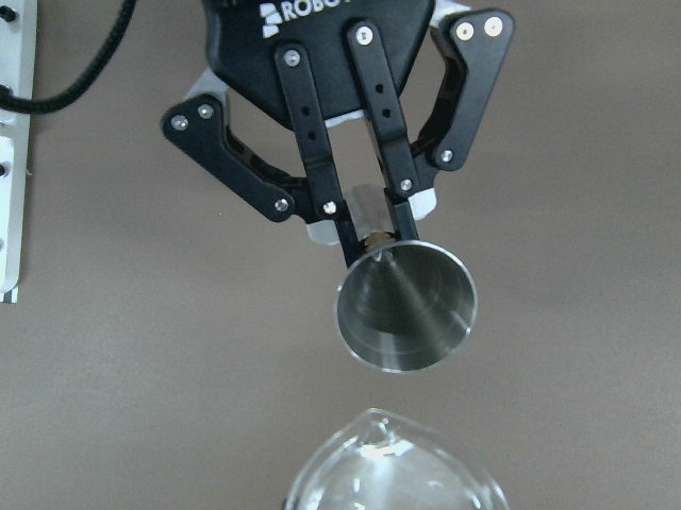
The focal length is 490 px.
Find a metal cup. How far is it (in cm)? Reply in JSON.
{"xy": [408, 298], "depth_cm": 19.9}
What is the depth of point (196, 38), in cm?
37.8
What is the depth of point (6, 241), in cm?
38.2
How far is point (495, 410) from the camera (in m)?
0.356
